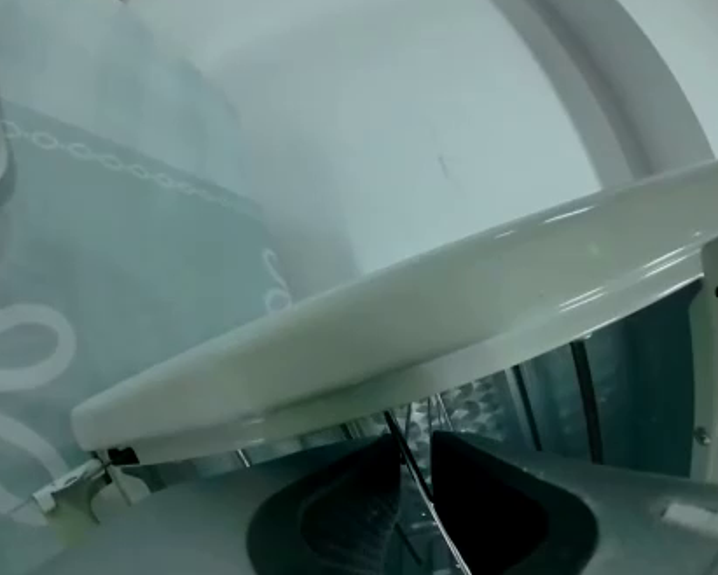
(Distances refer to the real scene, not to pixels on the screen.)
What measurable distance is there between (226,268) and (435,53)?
54.9 centimetres

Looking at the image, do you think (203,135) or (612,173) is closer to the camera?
(203,135)

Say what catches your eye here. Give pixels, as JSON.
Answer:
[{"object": "wire rack", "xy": [460, 554]}]

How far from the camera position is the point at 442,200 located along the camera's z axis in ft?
1.363

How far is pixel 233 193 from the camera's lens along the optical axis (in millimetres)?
310

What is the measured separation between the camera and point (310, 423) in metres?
0.066

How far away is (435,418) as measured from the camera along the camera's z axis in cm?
28.5

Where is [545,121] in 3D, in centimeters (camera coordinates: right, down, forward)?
(33.3, -32.3, 37.1)

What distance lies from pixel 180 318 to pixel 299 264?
0.953ft

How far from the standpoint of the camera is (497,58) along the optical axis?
39.0 cm

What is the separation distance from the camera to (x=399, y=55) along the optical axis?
17.11 inches

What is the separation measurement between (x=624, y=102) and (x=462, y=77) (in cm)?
35.5

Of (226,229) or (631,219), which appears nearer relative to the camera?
(631,219)

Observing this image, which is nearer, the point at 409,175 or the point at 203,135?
the point at 203,135

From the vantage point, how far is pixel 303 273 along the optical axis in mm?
466

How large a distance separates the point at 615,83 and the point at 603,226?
0.686 m

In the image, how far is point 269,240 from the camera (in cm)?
36.6

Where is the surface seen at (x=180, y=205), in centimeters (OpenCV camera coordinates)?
(-16.1, -7.2, 22.0)
